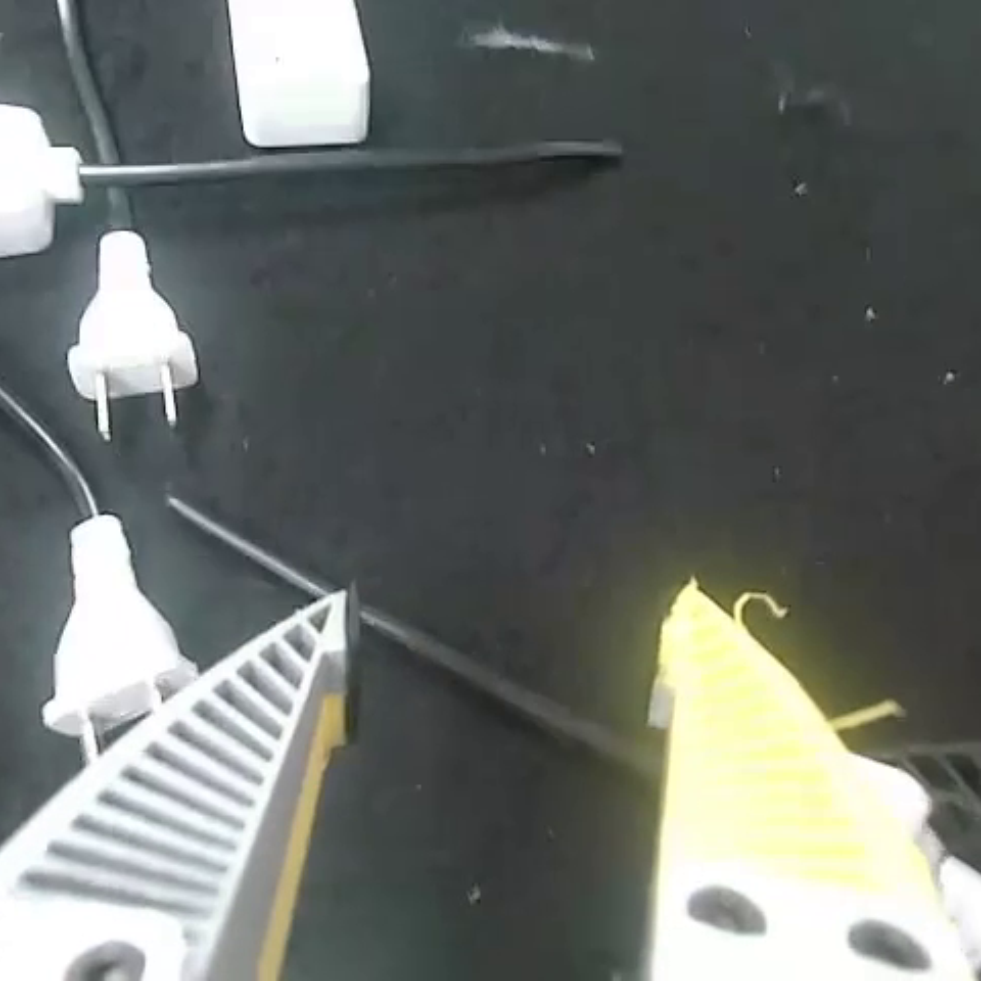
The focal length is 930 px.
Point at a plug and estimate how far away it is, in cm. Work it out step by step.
Location: (133, 348)
Edges: (69, 363), (174, 314)
Apparent size = sqrt((174 - 69)^2 + (363 - 314)^2) = 116 px
Physical size ≈ 2.3 cm
Distance from the camera = focal length * physical size / apparent size = 930 * 2.3 / 116 = 18.4 cm
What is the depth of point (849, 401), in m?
0.214
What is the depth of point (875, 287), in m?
0.230
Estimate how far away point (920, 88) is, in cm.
26.6
